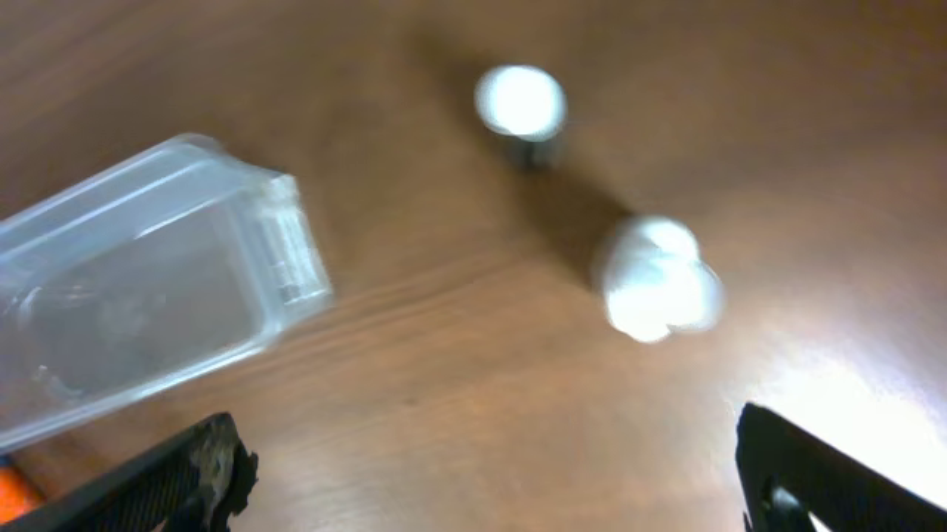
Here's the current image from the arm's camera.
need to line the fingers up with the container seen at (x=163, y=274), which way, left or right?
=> Left
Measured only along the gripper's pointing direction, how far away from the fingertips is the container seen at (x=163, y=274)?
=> 28.6 centimetres
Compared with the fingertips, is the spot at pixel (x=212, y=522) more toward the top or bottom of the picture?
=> Bottom
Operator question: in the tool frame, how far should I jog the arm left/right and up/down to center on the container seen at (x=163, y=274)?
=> Left by 25.8 centimetres, then down by 10.2 centimetres
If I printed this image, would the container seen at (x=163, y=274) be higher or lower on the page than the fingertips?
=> Higher
